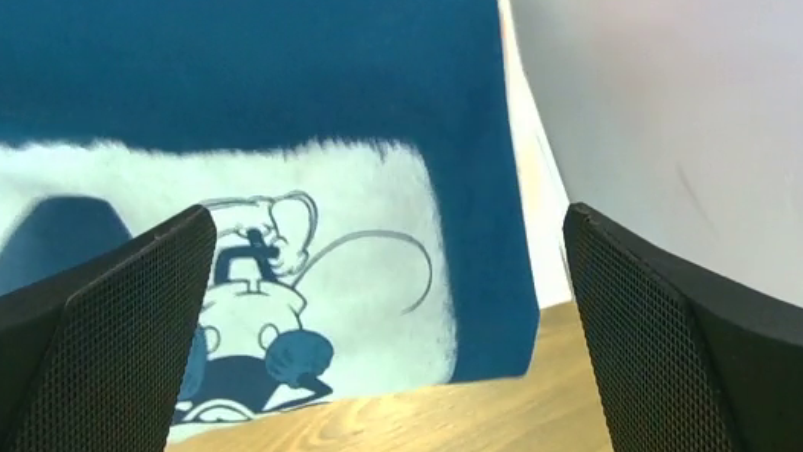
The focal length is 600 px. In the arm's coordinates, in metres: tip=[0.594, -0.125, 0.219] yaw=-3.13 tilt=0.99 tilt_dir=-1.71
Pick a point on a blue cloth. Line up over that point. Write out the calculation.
Blue cloth: pixel (303, 83)
Going straight down, the gripper lands at: (340, 212)
Gap right in the image ≈ -0.016 m
Gap up in the image ≈ 0.050 m
Image right, in the arm's axes = (cos(yaw), sin(yaw)) = (cos(-3.13), sin(-3.13)) = (-1.000, -0.012)
Image up, in the arm's axes = (-sin(yaw), cos(yaw)) = (0.012, -1.000)
Move = gap right × image right + gap up × image up = -0.016 × (-1.000, -0.012) + 0.050 × (0.012, -1.000) = (0.017, -0.050) m
Goal = tip + move = (0.594, -0.125) + (0.017, -0.050) = (0.611, -0.175) m
Length of the move = √(0.017² + (-0.050)²) = 0.053 m
Already lined up (within 0.02 m)? 0.053 ≥ 0.02, so no
